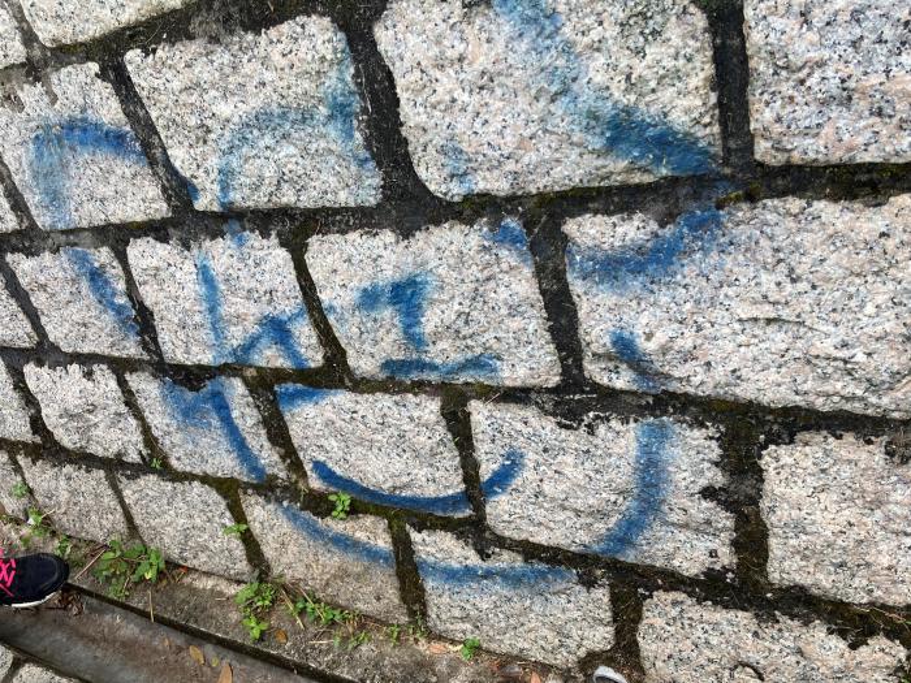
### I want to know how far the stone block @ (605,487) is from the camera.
Roughly 126 centimetres

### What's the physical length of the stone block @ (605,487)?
Roughly 36 centimetres

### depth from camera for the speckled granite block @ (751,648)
Roughly 127 centimetres

